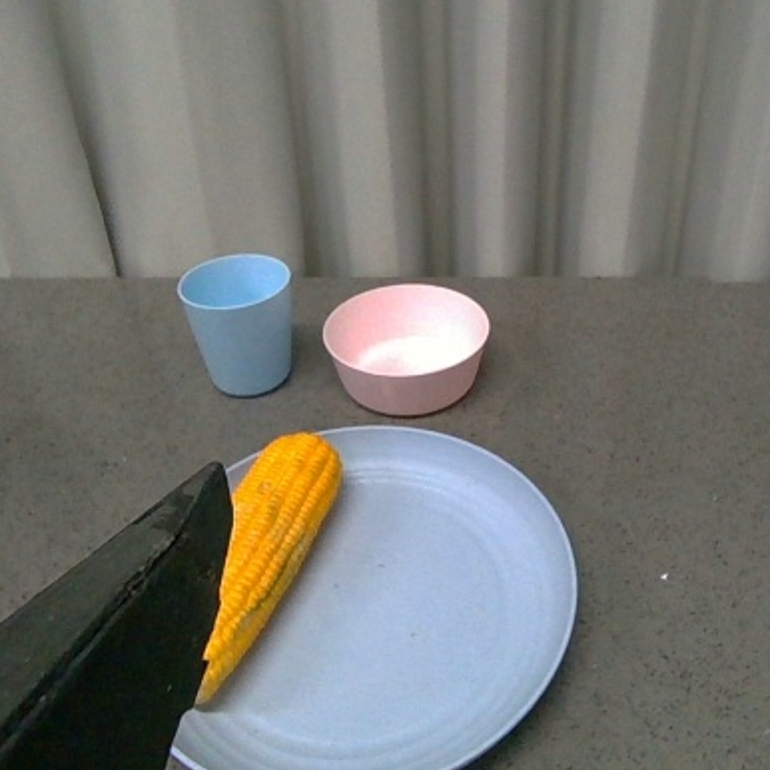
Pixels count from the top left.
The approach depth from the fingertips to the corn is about 23 centimeters.
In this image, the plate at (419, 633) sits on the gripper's left.
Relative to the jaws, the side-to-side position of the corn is 11 centimeters to the left.
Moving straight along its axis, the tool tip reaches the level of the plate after 18 centimeters.
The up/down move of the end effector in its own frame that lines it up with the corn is 23 centimeters down.
